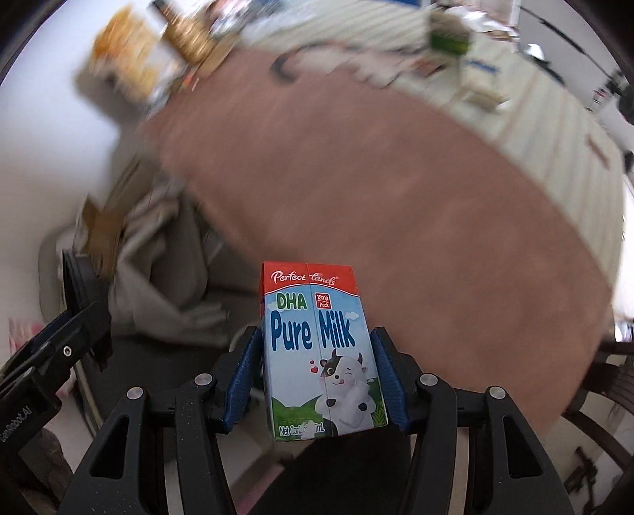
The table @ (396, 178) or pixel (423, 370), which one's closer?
Pixel (423, 370)
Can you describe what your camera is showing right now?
My gripper is holding a small carton of Pure Milk with a cartoon cow on it, with a brown and pale striped tabletop, some cluttered items and chairs blurred behind it.
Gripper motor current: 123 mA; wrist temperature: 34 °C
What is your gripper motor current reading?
123 mA
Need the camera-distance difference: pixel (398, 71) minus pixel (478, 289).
About 6 centimeters
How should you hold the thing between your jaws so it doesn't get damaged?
Gently and upright, without squeezing hard
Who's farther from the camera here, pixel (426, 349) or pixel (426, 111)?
Pixel (426, 111)
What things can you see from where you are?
Milk carton, table, chairs, grey fabric, snack-like packet, small items, gripper jaws
